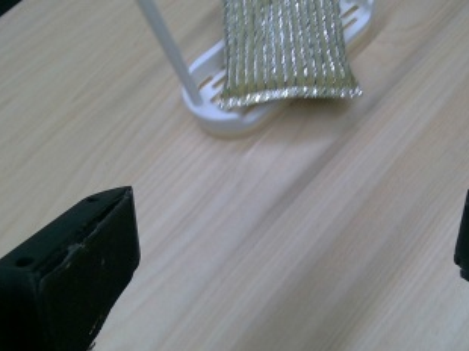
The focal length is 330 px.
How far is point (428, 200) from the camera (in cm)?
20.1
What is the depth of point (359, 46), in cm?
25.4
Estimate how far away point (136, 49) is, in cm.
29.4
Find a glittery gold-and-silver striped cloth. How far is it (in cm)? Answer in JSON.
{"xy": [285, 49], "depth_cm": 22.7}
